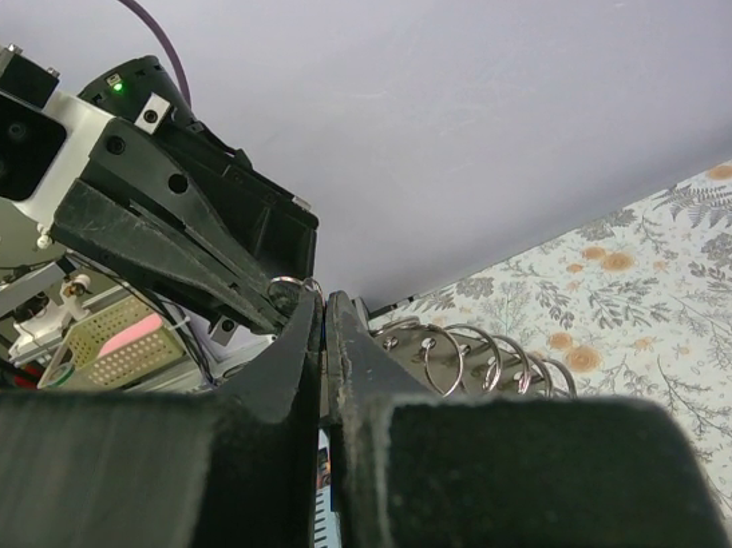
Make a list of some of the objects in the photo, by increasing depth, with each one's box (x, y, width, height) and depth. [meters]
- pink sponge: [99, 313, 63, 44]; 1.023 m
- beige plastic basket: [37, 295, 149, 95]; 1.139 m

